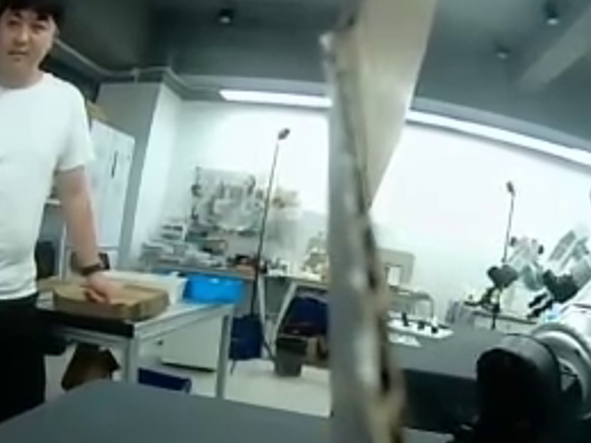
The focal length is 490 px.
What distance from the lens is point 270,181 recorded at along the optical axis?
15.831ft

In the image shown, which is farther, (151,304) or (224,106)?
(224,106)

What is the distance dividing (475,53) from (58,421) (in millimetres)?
4758

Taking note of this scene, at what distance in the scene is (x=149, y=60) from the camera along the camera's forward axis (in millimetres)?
4693

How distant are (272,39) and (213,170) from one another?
1.462 m

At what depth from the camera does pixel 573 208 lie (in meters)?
4.607

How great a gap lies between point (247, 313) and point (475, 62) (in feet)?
10.623

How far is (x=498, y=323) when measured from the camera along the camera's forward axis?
356.3 cm

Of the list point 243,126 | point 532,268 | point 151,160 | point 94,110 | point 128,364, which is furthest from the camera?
point 243,126

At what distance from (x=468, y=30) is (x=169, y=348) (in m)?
3.773

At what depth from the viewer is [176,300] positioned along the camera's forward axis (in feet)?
6.026

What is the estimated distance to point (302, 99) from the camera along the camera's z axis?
16.110 feet

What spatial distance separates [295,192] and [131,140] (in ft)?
5.608

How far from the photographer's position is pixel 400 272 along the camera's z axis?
4647 millimetres

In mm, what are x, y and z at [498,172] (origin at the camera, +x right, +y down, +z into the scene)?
(2097, -595, 4765)

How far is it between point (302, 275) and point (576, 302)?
3960 millimetres

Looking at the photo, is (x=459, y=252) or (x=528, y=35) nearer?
(x=528, y=35)

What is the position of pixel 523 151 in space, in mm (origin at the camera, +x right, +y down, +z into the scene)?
(2403, -859, 4783)

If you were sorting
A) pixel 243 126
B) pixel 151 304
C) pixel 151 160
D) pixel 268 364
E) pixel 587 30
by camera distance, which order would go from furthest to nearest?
pixel 243 126 > pixel 151 160 > pixel 268 364 > pixel 587 30 > pixel 151 304

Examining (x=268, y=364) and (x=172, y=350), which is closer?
(x=172, y=350)

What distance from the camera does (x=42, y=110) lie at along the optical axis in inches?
42.21

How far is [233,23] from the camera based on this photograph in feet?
15.226

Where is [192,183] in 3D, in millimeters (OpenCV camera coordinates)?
(-1071, -423, 4986)
